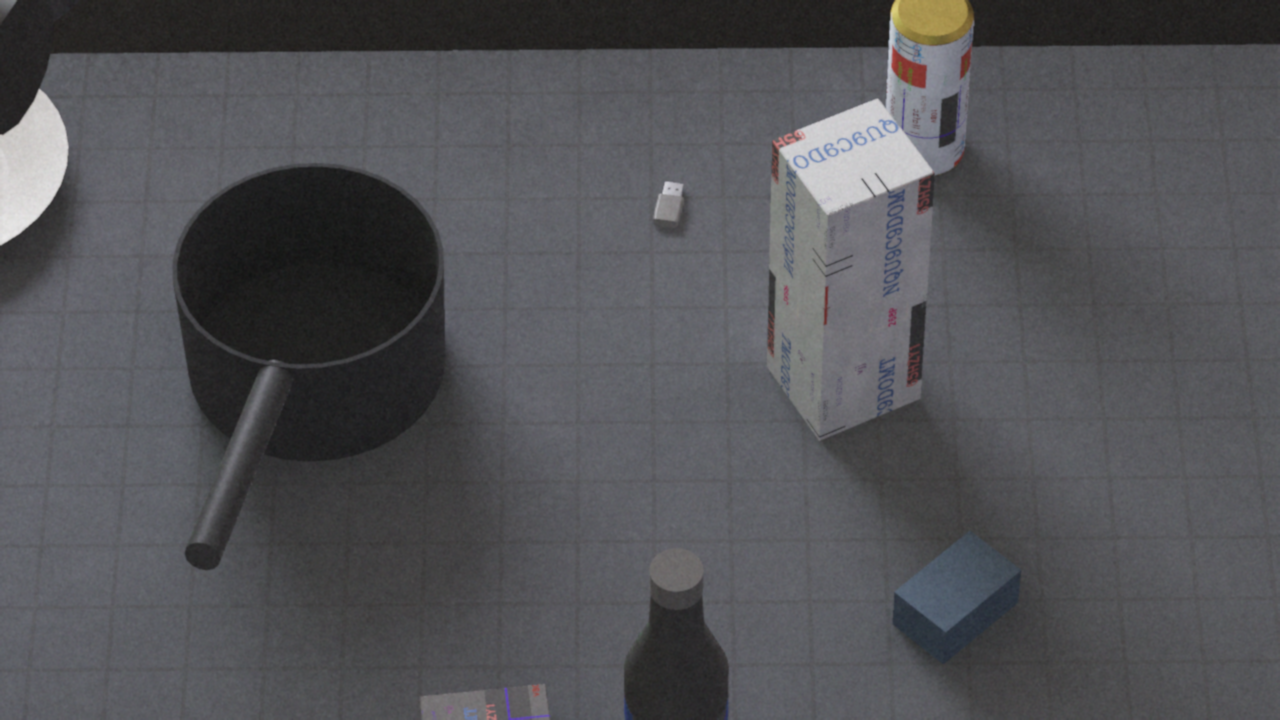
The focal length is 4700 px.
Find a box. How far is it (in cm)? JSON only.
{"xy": [848, 268], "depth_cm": 284.6}
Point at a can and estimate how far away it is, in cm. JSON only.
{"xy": [931, 76], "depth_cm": 302.7}
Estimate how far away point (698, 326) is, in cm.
302.4
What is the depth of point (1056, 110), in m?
3.14
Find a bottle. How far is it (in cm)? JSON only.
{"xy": [676, 649], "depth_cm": 264.0}
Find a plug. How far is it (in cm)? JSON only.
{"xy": [669, 206], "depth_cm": 308.1}
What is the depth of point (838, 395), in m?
2.94
